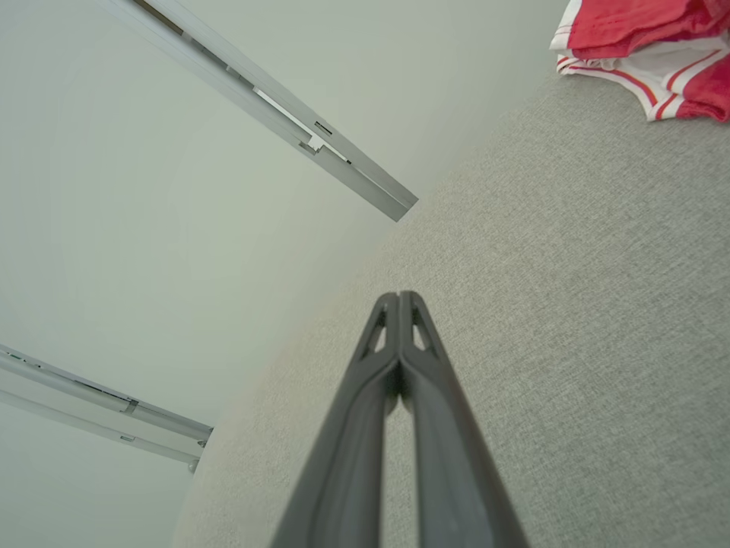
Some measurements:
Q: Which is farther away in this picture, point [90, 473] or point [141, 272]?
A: Point [90, 473]
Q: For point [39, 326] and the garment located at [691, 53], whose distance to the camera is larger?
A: Point [39, 326]
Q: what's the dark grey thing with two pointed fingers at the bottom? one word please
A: gripper
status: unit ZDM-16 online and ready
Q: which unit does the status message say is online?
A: unit ZDM-16
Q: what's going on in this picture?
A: a grey two-fingered gripper points out over a speckled grey surface, with some folded red and white fabric at the top right and pale walls with metal rails on the left.
